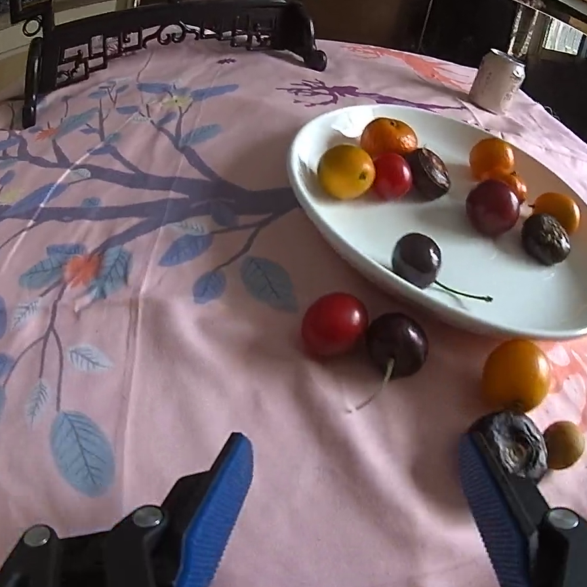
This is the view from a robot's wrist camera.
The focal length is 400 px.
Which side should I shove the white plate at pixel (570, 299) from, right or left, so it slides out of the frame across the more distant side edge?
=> right
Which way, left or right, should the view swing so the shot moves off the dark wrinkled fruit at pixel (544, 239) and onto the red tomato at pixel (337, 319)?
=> left
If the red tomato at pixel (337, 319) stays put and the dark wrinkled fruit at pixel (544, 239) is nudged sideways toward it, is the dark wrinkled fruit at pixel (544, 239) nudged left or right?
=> left
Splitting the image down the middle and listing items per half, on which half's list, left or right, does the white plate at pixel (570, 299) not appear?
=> left
